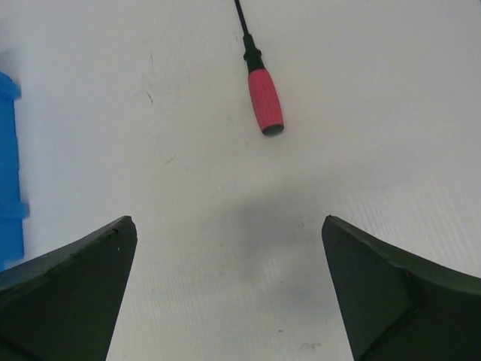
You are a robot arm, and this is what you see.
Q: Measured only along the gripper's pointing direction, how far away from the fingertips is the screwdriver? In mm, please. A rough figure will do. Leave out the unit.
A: 145
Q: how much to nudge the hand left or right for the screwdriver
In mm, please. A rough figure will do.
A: right 27
